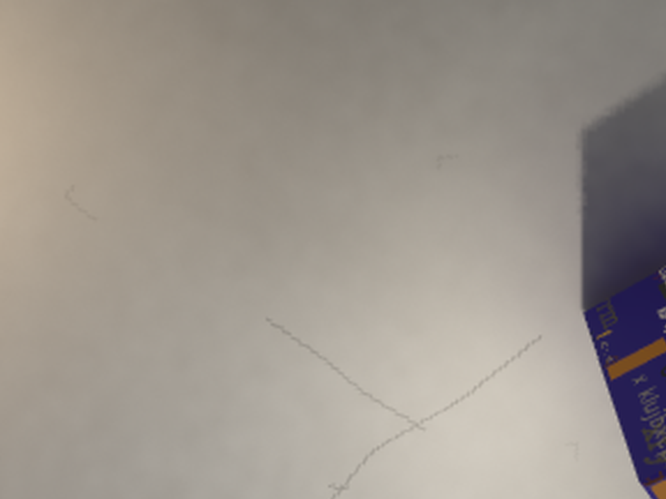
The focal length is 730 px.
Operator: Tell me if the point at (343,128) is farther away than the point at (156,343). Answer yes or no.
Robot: no
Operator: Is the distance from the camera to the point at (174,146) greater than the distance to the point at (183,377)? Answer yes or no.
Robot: no
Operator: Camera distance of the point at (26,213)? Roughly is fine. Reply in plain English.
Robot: I'd say 17 cm.
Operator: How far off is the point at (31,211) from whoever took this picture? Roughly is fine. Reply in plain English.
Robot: Looks like 17 cm.
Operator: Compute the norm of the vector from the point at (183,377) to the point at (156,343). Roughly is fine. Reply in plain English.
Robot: Around 1 cm, point to point.
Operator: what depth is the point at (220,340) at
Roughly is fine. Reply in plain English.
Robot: 17 cm, roughly.
